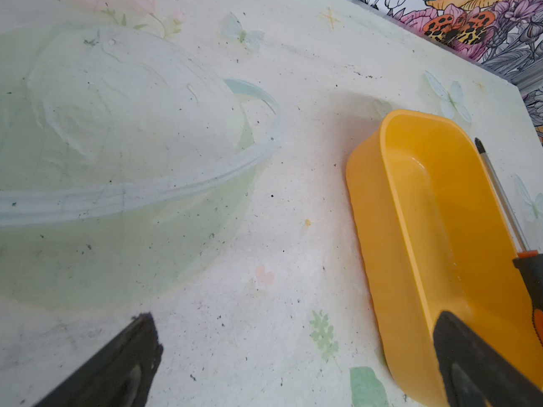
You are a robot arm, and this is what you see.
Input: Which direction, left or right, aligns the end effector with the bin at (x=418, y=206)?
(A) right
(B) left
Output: (A)
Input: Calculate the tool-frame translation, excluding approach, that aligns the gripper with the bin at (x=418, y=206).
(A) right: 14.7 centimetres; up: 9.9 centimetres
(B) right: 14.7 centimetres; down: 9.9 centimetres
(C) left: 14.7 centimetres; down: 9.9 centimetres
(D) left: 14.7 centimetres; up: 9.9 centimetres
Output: (B)
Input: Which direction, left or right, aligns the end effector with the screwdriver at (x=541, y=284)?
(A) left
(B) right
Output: (B)
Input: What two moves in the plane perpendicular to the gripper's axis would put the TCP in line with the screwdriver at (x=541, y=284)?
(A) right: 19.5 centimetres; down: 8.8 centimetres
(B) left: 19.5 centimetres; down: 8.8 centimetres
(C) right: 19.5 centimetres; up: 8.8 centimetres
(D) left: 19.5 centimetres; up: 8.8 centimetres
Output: (A)
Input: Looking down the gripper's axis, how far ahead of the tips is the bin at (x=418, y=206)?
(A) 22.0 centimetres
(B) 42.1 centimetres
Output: (A)
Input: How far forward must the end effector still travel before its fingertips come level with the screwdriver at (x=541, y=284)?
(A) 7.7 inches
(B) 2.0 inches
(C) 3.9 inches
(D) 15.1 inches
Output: (C)
